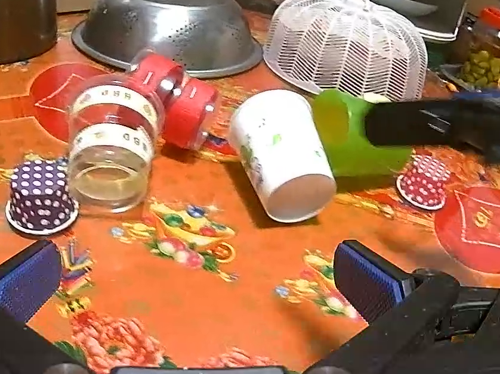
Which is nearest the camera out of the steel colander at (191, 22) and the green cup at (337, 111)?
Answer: The green cup is the nearer one.
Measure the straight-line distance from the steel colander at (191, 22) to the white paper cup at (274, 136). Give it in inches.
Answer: It comes to 9.7 inches.
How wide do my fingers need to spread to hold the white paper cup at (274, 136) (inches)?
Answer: It measures about 2.2 inches.
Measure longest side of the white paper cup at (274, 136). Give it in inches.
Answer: About 3.8 inches.
